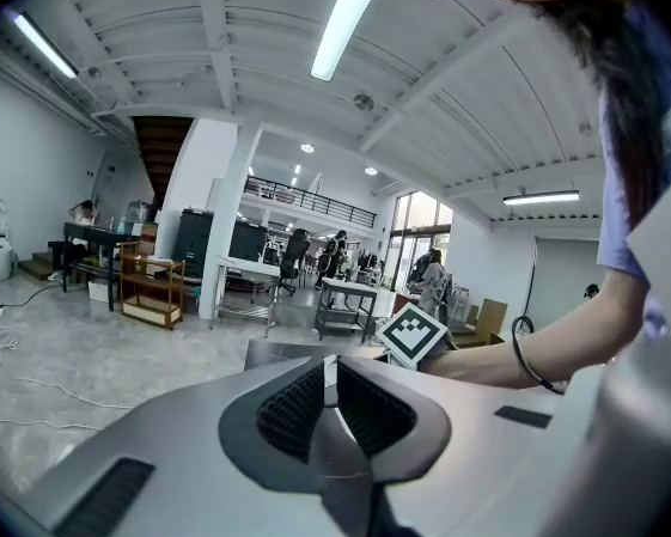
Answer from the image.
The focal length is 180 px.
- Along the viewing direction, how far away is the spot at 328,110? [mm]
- 1872 millimeters.
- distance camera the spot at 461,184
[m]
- 2.712 meters.
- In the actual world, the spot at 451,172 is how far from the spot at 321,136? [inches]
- 85.2 inches.
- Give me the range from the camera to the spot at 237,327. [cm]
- 202.4 centimeters.
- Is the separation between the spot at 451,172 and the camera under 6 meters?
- Yes.
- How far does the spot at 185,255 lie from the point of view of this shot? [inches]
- 80.8 inches.
